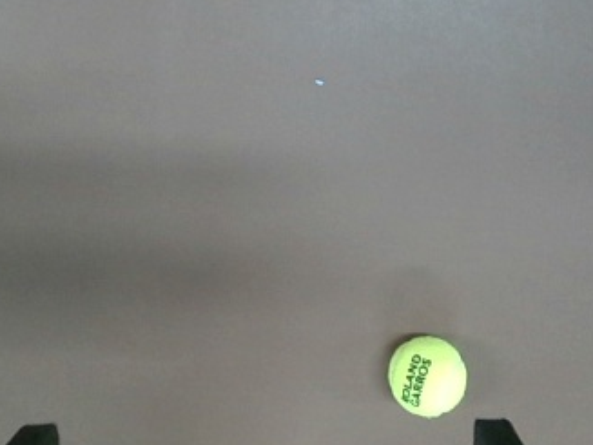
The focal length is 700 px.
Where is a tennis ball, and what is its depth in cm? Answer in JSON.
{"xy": [427, 376], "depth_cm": 59.8}
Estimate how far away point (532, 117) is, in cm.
61.9
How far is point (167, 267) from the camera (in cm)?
63.9
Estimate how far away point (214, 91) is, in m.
0.613
